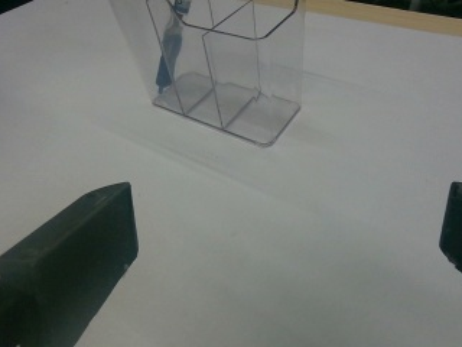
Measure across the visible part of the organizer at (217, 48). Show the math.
True size: about 13.0 cm
Edges: (140, 73), (301, 73)
Size in the image = 301 - 140 = 161 px
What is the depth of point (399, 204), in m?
0.199
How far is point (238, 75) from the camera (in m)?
0.201
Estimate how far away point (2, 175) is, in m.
0.244
